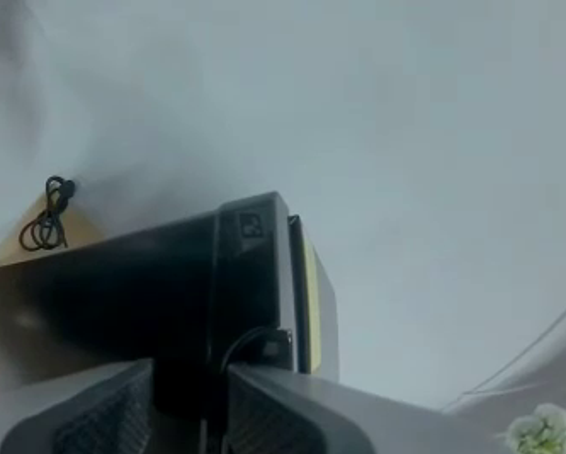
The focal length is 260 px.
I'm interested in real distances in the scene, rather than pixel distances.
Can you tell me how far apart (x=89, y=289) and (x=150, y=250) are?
0.049 metres

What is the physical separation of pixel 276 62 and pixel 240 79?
5.2 centimetres

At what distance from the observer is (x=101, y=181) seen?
42.4cm

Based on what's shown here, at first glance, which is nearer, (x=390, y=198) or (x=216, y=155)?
(x=216, y=155)

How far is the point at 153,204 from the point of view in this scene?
0.477 m

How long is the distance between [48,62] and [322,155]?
1.521 ft

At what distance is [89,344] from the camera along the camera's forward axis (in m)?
0.107

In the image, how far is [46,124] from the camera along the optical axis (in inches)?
12.60

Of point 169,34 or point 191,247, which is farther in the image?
point 169,34

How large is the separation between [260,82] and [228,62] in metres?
0.051

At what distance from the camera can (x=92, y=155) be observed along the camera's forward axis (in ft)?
1.247

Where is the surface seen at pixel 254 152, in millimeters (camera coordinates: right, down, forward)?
(-42, -119, 404)

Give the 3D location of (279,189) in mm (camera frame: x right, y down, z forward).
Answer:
(-5, -65, 458)

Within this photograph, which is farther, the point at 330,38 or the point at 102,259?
the point at 330,38

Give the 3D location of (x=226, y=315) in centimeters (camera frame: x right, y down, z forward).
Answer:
(-2.3, 3.9, 10.9)

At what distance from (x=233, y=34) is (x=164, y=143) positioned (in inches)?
7.95

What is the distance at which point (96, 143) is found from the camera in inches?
14.34

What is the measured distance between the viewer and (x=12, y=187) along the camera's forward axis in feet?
1.339

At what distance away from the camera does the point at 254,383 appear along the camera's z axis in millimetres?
88

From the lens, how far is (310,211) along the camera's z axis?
496mm

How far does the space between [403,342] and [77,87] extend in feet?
3.990
